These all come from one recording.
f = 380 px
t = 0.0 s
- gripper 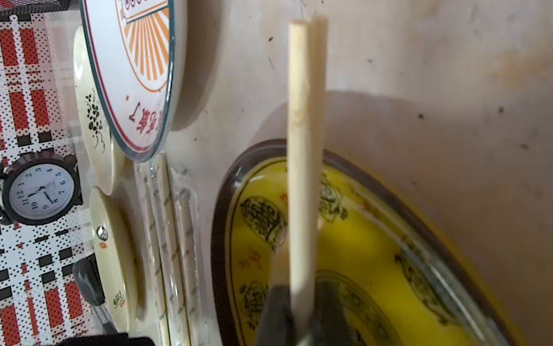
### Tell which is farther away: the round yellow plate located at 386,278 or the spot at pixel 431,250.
the round yellow plate located at 386,278

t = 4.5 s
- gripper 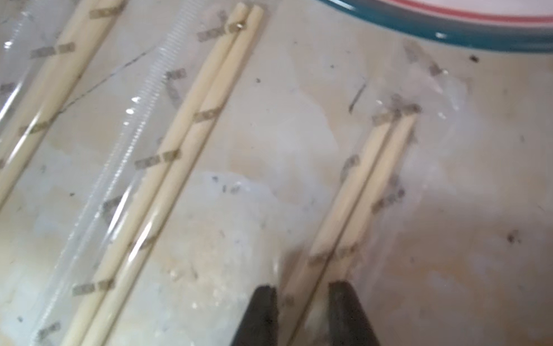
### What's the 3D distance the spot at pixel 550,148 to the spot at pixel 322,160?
roughly 0.062 m

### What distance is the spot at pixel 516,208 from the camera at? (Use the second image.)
roughly 0.101 m

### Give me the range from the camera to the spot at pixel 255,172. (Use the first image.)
roughly 0.152 m

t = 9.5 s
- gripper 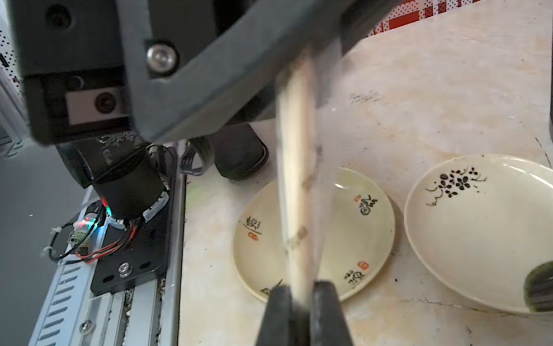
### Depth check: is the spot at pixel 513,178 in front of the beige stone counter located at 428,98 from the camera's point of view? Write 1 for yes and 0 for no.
1

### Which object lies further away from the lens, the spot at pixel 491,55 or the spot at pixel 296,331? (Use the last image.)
the spot at pixel 491,55

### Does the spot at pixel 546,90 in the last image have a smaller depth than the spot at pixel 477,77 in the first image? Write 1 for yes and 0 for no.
0

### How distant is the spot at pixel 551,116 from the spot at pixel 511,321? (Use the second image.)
roughly 0.052 m

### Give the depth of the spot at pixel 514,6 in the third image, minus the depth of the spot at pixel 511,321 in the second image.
0.518 m

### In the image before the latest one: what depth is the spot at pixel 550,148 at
roughly 0.099 m

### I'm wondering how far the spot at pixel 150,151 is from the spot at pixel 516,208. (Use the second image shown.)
roughly 0.104 m

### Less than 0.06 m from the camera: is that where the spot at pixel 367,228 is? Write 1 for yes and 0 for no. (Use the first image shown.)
0

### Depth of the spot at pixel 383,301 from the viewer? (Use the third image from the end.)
roughly 0.120 m

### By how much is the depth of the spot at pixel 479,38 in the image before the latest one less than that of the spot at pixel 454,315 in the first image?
0.022 m

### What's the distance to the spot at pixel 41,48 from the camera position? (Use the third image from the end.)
roughly 0.771 m

